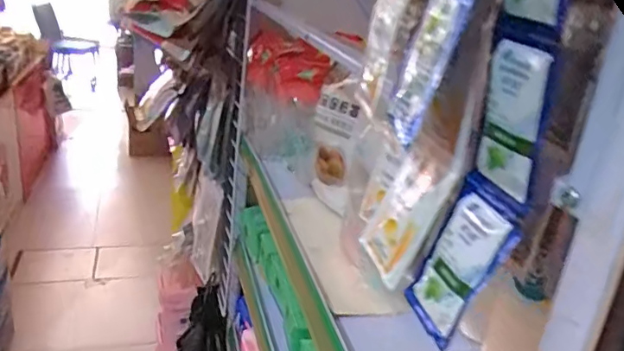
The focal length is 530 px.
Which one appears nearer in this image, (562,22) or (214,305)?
(562,22)

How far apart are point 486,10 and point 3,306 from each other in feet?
8.52

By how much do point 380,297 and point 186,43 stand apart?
2.246 ft

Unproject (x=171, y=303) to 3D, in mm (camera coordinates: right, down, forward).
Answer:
(-430, 393, 1625)

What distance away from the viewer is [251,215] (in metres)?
1.09

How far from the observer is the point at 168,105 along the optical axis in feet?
4.04

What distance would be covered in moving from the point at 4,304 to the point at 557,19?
8.692ft

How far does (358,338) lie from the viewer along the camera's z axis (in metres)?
0.54

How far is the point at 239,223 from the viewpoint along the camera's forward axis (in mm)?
1135

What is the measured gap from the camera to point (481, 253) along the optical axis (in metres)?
0.22

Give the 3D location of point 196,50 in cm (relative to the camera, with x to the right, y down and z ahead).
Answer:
(-21.7, -23.5, 99.9)

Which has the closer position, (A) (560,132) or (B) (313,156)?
(A) (560,132)

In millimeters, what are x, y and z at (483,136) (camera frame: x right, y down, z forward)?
(75, -17, 231)

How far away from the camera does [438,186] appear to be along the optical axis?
0.818ft

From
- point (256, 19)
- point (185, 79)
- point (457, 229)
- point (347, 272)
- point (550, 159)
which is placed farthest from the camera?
point (185, 79)

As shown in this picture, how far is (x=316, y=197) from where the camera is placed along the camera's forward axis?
0.80 m

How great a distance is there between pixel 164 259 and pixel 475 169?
147.6 centimetres

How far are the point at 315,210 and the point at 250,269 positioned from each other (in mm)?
344

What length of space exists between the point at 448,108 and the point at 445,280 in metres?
0.08

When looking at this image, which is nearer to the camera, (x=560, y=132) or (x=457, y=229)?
(x=560, y=132)

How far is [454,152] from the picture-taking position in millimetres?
244

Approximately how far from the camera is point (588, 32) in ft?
0.60

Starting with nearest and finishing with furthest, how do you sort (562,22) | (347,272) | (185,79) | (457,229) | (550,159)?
(562,22)
(550,159)
(457,229)
(347,272)
(185,79)
